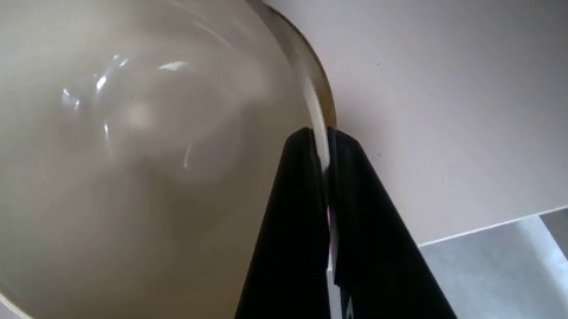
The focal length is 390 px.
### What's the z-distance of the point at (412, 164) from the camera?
Somewhere near 0.180 m.

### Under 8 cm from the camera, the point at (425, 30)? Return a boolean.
False

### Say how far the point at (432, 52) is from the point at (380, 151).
It comes to 0.052 m.

